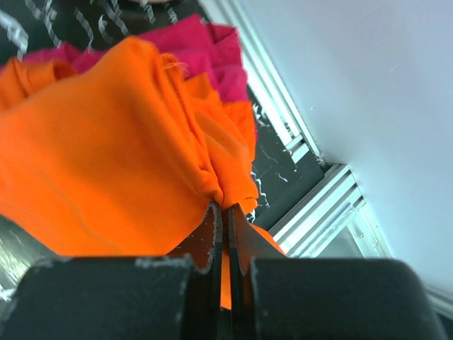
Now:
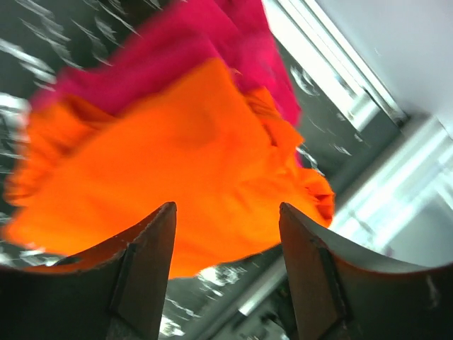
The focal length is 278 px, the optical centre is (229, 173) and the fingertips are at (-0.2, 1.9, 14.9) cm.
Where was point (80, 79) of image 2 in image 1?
[69, 54]
